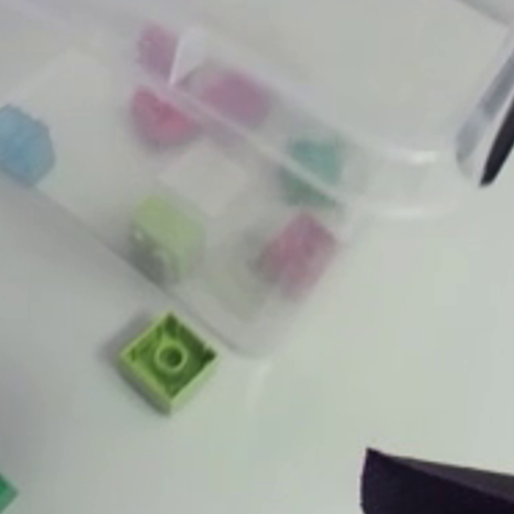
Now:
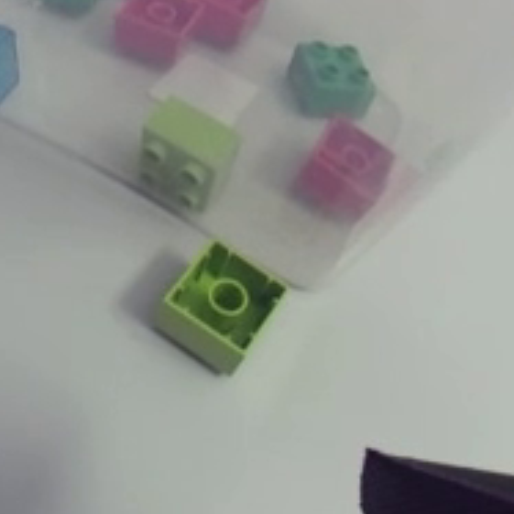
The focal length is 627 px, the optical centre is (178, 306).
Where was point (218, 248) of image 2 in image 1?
[171, 317]
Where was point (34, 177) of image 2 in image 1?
[55, 243]
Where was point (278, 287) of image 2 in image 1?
[212, 352]
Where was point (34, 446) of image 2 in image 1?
[18, 446]
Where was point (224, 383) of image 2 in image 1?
[166, 420]
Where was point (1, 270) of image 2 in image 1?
[17, 315]
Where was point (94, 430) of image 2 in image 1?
[62, 441]
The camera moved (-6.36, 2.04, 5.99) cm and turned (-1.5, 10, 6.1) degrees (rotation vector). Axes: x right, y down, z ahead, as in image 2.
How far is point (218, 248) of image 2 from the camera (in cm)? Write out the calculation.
Match in image 1: (171, 317)
Lens distortion: small
With the camera's turn undone = (171, 317) rotated by (1.5, -10, -6.1) degrees = (61, 307)
Disparity in x = 61 − 218 = -157 px
Pixels from centre = 61 − 178 = -117 px
Depth = (focal length × move right − pixels from centre × move ahead) / disparity = (627 × (-6.36) − (-117) × 5.99) / (-157) = (-3987.72 − (-700.83)) / (-157) = -3286.89 / (-157) = 20.9 cm
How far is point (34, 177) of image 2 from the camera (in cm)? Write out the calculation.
Match in image 1: (55, 243)
Lens distortion: small
With the camera's turn undone = (55, 243) rotated by (1.5, -10, -6.1) degrees = (-72, 243)
Disparity in x = -72 − 34 = -106 px
Pixels from centre = -72 − 178 = -250 px
Depth = (focal length × move right − pixels from centre × move ahead) / disparity = (627 × (-6.36) − (-250) × 5.99) / (-106) = (-3987.72 − (-1497.5)) / (-106) = -2490.22 / (-106) = 23.5 cm
